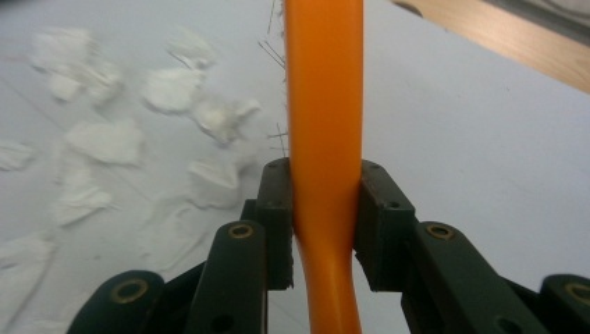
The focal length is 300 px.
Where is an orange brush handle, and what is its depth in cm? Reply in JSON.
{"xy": [324, 21], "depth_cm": 7.9}
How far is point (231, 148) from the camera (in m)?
0.23
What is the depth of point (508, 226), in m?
0.21
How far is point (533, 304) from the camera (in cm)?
6.0
